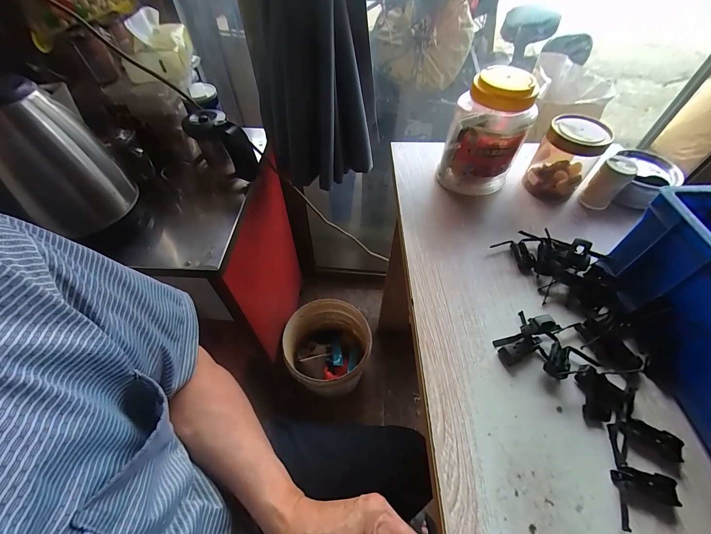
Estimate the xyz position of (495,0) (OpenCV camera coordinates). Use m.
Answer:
(0.828, -1.573, 1.819)

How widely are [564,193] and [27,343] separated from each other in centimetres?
65.3

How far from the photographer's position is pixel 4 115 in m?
0.364

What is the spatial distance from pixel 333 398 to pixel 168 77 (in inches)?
37.41

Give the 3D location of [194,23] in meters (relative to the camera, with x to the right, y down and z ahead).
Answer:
(-0.342, -0.516, 0.653)

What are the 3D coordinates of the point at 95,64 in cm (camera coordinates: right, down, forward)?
(-41.2, -32.0, 48.8)

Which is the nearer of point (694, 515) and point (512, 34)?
point (694, 515)

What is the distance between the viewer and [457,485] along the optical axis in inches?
11.18

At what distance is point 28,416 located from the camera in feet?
0.554

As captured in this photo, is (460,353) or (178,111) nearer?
(460,353)

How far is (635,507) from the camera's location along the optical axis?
0.893ft

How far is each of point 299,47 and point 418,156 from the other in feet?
0.902

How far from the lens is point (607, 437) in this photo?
303 mm

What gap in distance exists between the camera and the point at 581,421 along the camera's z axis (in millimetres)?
315

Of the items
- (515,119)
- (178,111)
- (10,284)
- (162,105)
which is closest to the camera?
(10,284)

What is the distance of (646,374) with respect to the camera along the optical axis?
348mm

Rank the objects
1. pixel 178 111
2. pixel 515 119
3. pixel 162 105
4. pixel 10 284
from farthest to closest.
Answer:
pixel 178 111 > pixel 162 105 > pixel 515 119 > pixel 10 284

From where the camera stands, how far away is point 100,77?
0.500 m

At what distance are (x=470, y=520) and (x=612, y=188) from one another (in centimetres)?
50.1

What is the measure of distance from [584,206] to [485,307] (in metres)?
0.279

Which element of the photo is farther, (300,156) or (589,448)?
(300,156)

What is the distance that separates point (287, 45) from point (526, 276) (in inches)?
18.31

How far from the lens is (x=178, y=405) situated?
325 mm
